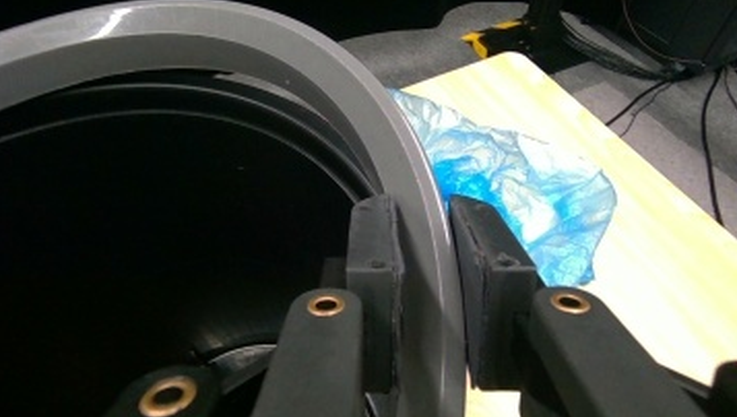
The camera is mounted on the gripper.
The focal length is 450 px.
Query: Range to the point at (707,221) in m? No need to be exact. Digits only.
Result: 0.45
Query: Range to the point at (595,67) in m? No need to be exact. Digits only.
Result: 1.60
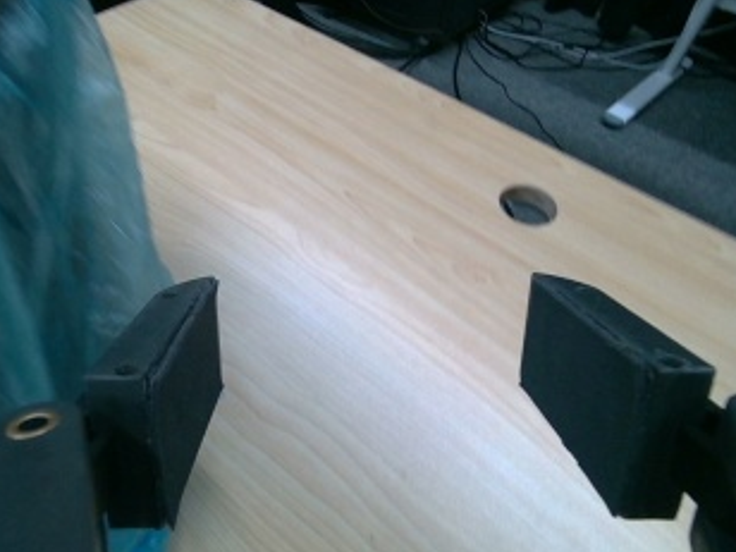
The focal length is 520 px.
Query: Range to the point at (493,416) in m? No need to be exact. Digits only.
Result: 0.34
Query: Range to the point at (185,235) in m? No need to be exact. Digits only.
Result: 0.41
